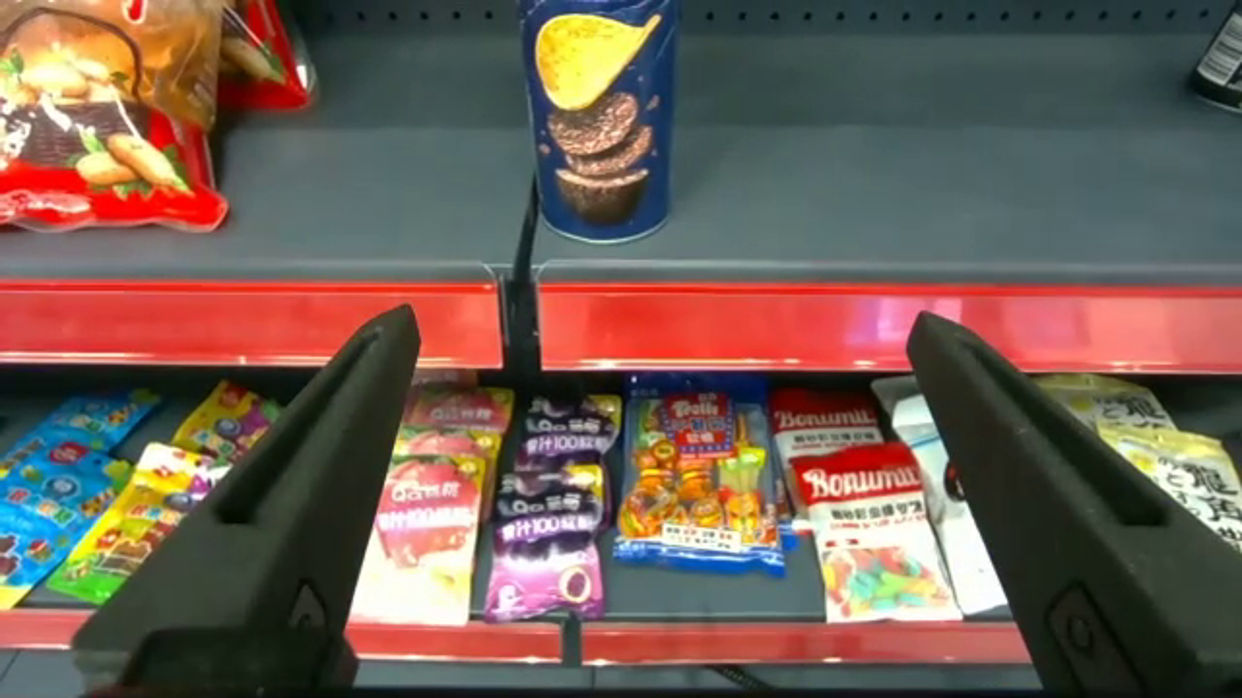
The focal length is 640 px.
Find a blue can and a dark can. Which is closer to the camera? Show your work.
Blue can: pixel (596, 41), depth ≈ 23.4 cm
Dark can: pixel (1209, 78), depth ≈ 39.9 cm
Depths: 23.4 < 39.9
Answer: blue can
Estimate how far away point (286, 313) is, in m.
0.294
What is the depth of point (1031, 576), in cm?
9.2
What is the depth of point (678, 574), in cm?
59.9
